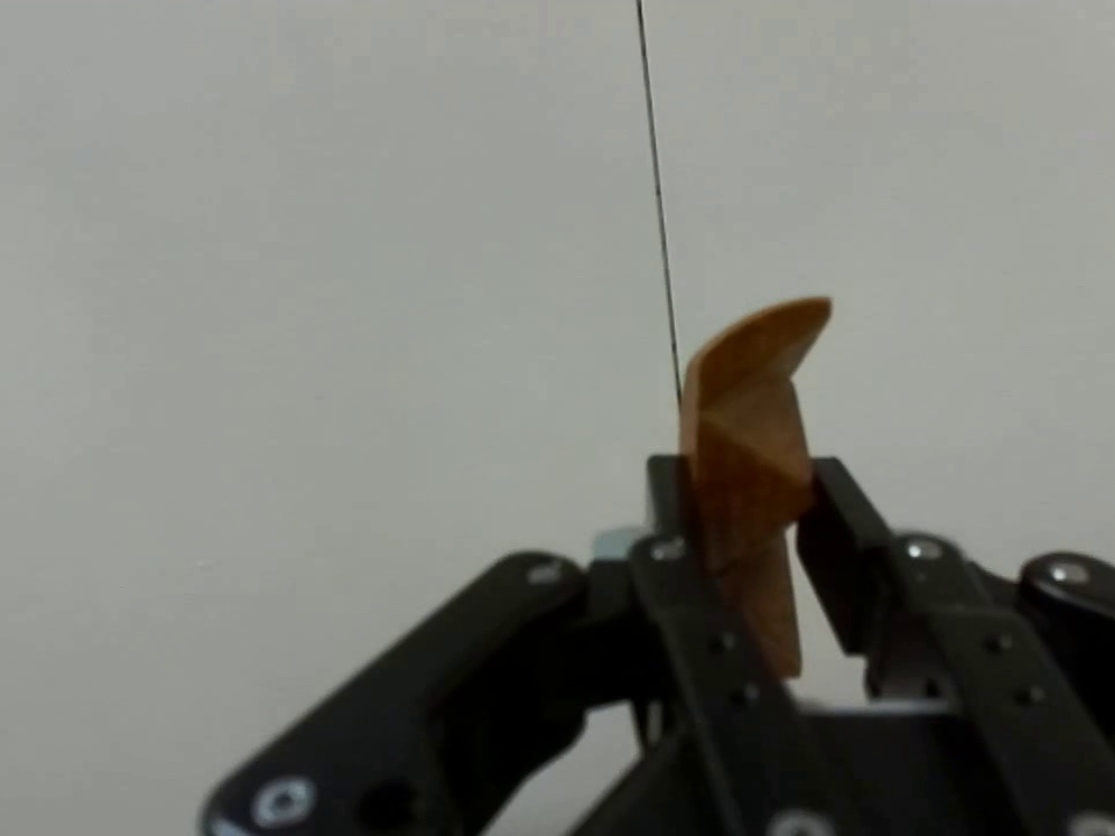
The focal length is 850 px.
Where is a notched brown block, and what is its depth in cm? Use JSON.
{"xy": [746, 451], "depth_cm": 15.4}
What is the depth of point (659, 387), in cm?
31.4
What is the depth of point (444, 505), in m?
0.329
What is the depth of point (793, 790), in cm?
7.3
